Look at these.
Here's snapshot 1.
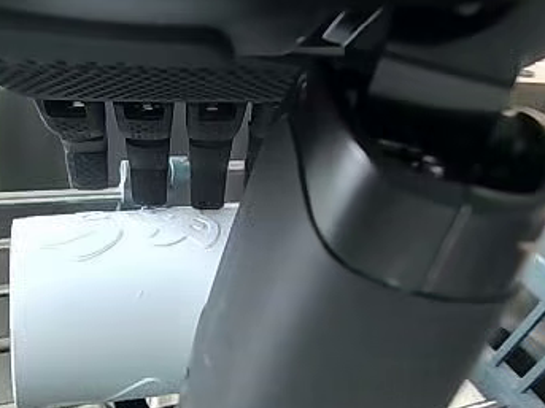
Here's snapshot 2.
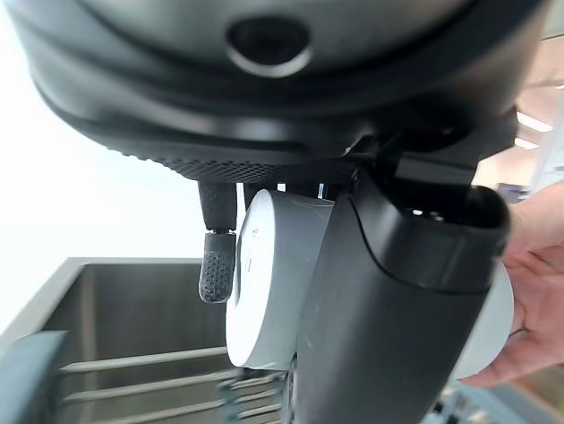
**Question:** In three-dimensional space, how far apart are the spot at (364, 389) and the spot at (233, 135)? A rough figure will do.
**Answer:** Estimated: 75 millimeters.

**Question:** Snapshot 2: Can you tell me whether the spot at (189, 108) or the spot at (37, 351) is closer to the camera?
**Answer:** That's the spot at (189, 108).

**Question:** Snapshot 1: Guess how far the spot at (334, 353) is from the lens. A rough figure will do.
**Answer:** Depth: 79 millimeters.

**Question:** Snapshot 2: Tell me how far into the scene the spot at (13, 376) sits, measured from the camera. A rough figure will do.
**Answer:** It's 126 millimeters away.

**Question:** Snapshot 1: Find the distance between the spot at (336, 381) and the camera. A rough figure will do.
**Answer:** Looks like 81 millimeters.

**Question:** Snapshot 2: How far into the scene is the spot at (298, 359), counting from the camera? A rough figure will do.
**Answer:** I'd estimate 92 millimeters.

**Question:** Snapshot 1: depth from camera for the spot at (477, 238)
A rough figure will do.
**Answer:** 69 millimeters, roughly.

